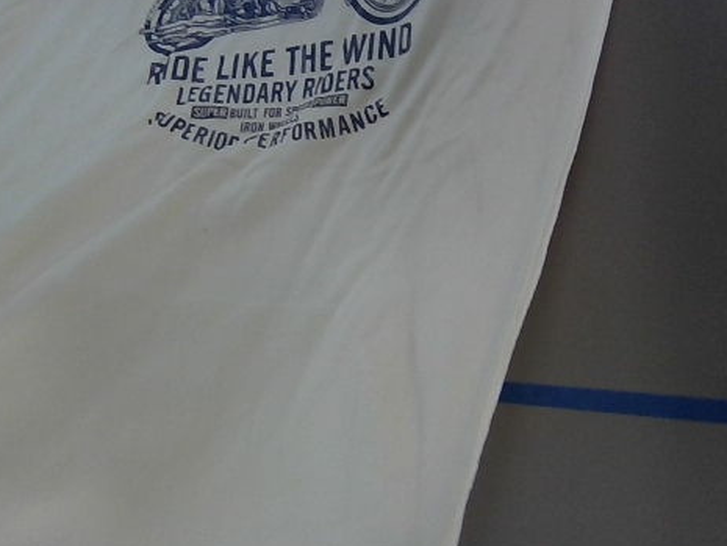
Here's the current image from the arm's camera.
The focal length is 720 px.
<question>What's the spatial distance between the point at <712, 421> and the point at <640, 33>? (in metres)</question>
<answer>approx 0.180 m</answer>
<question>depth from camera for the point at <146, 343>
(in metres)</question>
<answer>I'd say 0.387 m.</answer>
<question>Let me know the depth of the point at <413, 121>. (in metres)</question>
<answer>Close to 0.367 m.</answer>
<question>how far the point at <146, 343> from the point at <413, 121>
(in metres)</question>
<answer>Straight line: 0.183 m.</answer>
